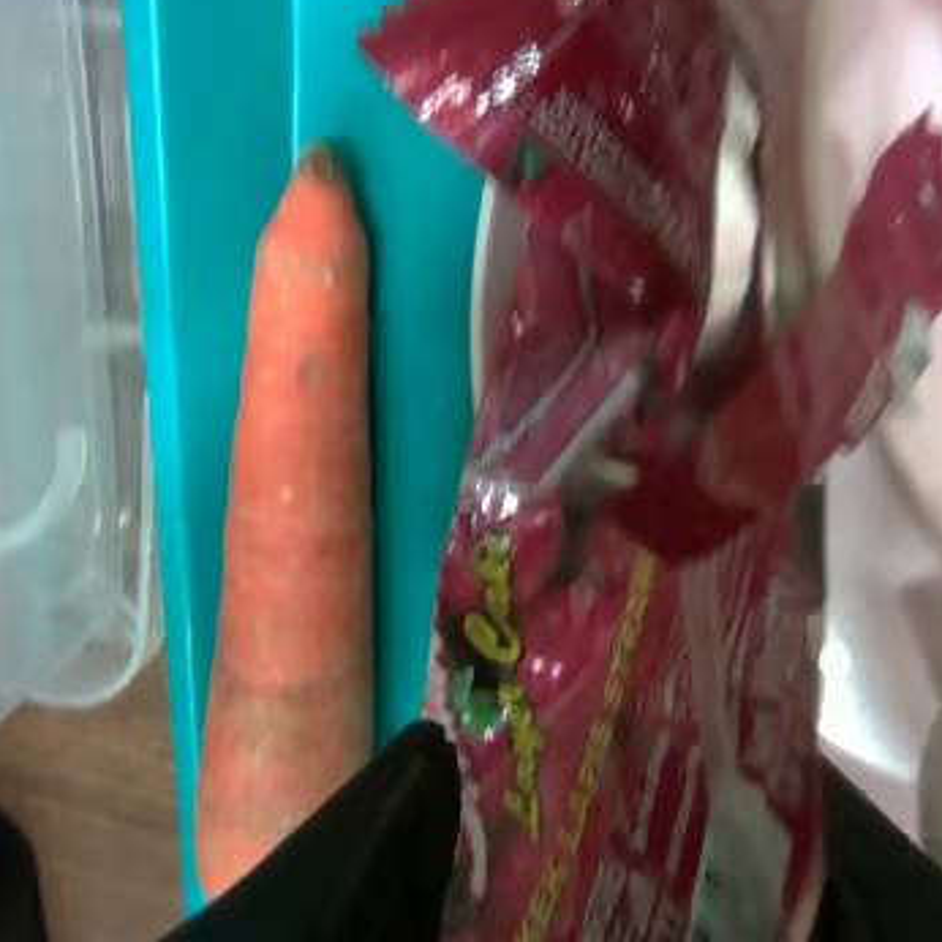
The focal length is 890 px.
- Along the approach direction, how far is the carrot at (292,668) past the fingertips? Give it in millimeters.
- Around 36 mm.
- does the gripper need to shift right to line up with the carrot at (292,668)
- No.
